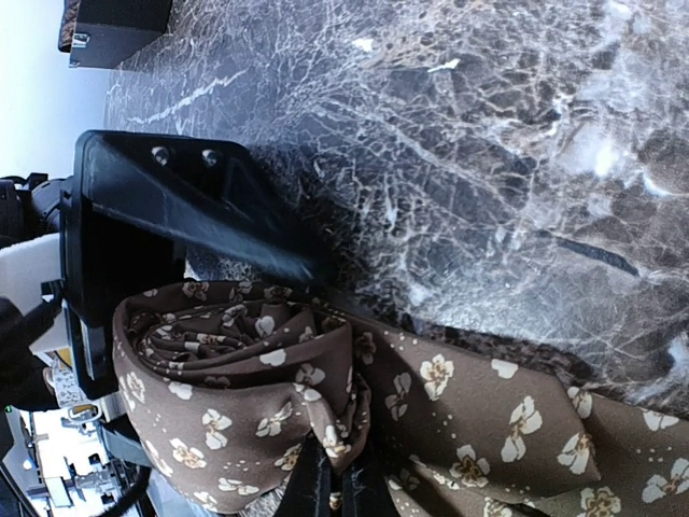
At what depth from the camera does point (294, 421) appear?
0.080 m

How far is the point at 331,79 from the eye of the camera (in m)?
0.104

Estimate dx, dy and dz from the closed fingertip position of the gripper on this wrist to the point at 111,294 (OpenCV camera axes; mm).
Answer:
(-84, -39, 27)

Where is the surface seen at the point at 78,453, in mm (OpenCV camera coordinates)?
(-2267, 1723, 2407)

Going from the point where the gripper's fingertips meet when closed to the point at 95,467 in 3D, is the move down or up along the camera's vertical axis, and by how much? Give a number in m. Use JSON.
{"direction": "down", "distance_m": 1.769}

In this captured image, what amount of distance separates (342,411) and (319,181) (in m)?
0.067

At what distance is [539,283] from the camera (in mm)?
65

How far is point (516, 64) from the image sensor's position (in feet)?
0.205

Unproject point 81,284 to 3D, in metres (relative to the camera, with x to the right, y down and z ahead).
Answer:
(-0.089, 0.009, 0.108)

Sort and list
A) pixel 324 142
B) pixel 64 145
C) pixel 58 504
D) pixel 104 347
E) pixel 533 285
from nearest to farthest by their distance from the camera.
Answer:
pixel 533 285 < pixel 324 142 < pixel 104 347 < pixel 64 145 < pixel 58 504

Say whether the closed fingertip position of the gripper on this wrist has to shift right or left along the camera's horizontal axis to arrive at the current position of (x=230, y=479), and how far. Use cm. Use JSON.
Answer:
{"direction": "left", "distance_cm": 2.8}

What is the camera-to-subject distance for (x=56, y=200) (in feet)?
0.500

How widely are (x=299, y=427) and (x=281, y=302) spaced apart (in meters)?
0.039

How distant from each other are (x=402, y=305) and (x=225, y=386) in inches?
1.86

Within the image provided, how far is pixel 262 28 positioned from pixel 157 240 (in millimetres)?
98

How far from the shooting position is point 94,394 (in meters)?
0.139

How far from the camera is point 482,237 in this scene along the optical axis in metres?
0.074

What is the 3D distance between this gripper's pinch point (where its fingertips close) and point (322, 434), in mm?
24

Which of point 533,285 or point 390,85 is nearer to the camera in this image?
point 533,285

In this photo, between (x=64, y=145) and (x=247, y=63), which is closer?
(x=247, y=63)

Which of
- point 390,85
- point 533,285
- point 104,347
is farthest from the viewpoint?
point 104,347

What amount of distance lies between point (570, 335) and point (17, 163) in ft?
2.512

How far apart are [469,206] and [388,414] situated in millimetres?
53

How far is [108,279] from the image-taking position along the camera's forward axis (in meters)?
0.118

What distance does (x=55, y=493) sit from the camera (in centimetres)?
209.1

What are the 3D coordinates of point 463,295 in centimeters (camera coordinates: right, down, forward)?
(2.9, 0.8, 7.8)
